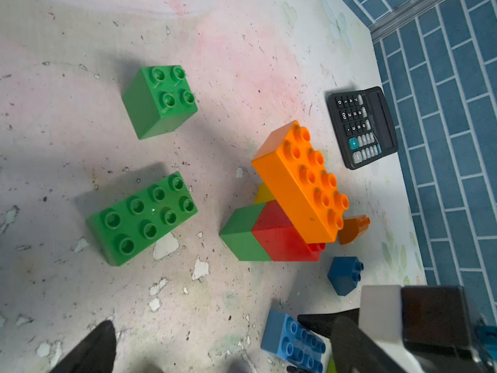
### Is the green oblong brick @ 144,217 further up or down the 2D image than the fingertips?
The green oblong brick @ 144,217 is further up in the 2D image.

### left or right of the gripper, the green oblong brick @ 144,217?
Looks like left.

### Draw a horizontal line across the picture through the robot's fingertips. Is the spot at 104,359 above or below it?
In the picture, the spot at 104,359 is below the robot's fingertips.

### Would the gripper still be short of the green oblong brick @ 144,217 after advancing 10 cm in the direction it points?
no

